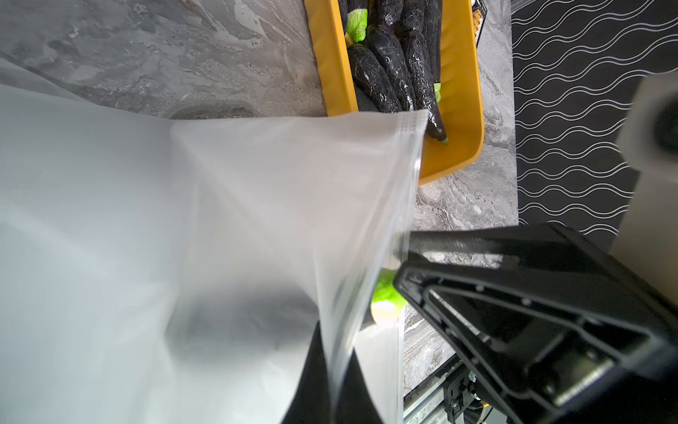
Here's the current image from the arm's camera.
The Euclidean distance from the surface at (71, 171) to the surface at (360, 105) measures 25.9 centimetres.
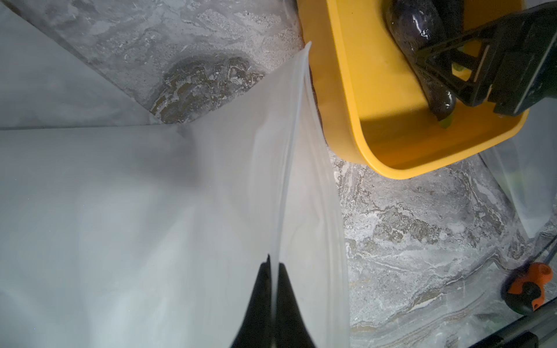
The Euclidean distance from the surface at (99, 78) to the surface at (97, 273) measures 14.5 centimetres.
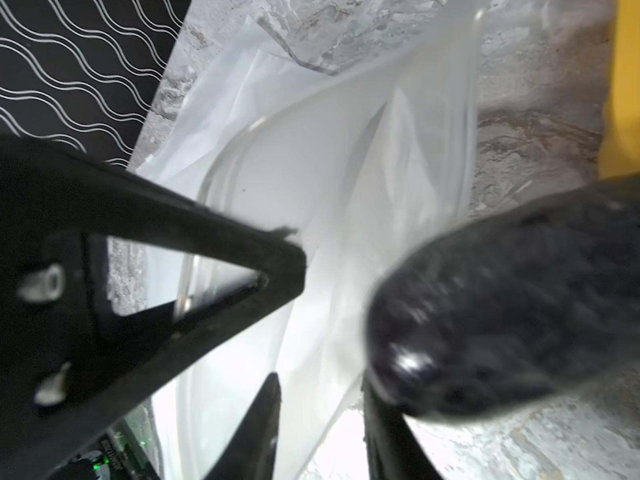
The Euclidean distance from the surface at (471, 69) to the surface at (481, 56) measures 1.1 centimetres.
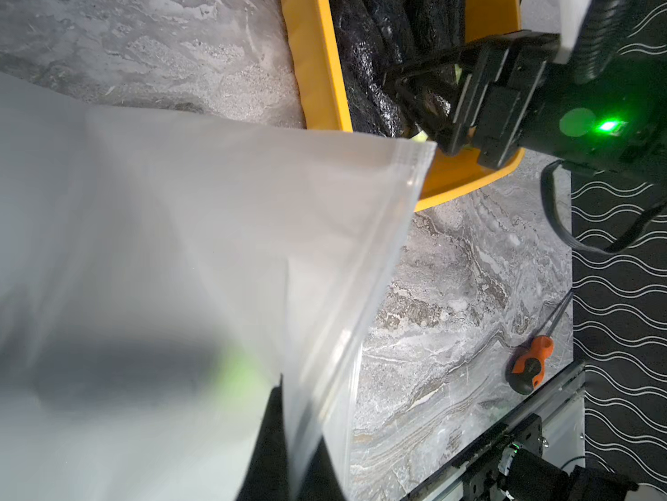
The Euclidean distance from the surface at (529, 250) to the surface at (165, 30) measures 55.2 centimetres.
